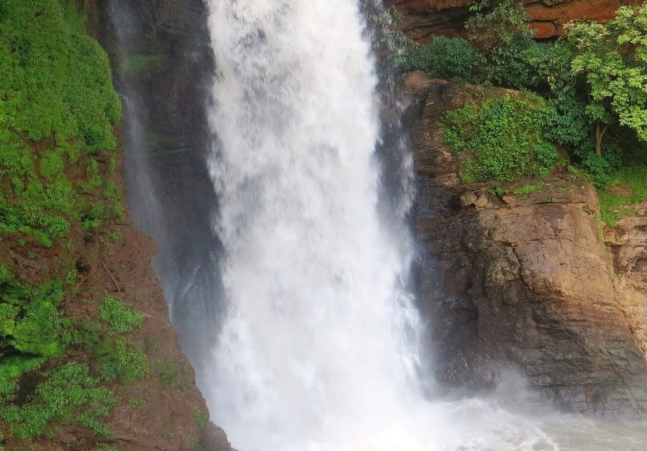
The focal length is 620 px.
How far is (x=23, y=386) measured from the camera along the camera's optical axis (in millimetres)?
6098

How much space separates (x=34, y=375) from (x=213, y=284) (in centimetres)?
612

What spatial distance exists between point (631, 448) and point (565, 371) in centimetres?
189

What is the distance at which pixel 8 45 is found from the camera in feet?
24.4

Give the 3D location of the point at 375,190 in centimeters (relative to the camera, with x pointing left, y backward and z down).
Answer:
(-114, -1337, -75)

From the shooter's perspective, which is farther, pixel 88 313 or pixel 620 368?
pixel 620 368

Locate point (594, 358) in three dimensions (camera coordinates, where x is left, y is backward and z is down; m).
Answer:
(-5.07, -11.28, 2.49)

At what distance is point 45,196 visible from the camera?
23.4 feet

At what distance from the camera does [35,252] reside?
6.85 m

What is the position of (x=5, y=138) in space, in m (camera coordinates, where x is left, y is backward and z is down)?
(3.48, -6.96, -0.95)

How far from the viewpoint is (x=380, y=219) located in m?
13.3

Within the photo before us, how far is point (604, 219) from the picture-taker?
12.7 m

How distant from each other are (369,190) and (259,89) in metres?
3.12

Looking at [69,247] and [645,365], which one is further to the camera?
[645,365]

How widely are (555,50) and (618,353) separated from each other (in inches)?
264

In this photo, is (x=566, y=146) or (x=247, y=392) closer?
(x=247, y=392)

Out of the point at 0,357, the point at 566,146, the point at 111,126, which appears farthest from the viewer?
the point at 566,146

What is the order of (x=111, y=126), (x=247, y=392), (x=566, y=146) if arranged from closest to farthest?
1. (x=111, y=126)
2. (x=247, y=392)
3. (x=566, y=146)

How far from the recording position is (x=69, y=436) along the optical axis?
5.95 meters

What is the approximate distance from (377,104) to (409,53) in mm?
1656

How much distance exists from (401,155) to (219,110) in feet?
13.0

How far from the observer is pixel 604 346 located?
37.1ft

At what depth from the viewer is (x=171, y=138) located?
12726 mm
